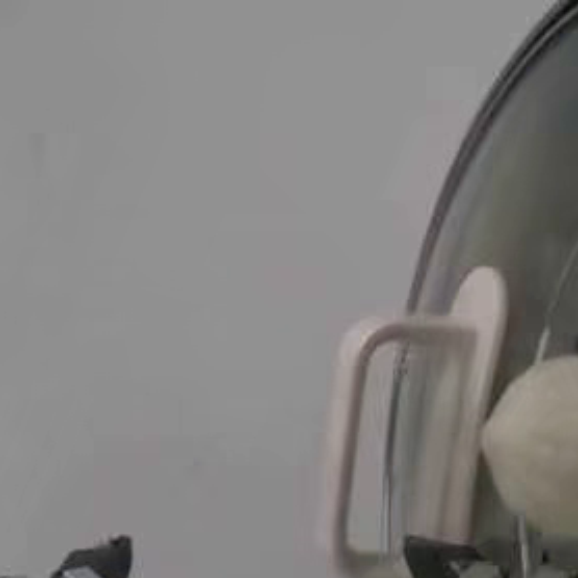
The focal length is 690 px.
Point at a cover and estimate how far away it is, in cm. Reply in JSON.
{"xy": [477, 190], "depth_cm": 30.7}
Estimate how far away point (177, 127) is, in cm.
51.8
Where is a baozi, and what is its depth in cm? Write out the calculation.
Position in the image: (566, 441)
Opposite edges: (563, 356), (563, 537)
Apparent size = 537 - 356 = 181 px
Physical size ≈ 7.7 cm
Depth = focal length * physical size / apparent size = 690 * 7.7 / 181 = 29.4 cm
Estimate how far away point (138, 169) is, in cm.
51.6
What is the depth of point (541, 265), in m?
0.321
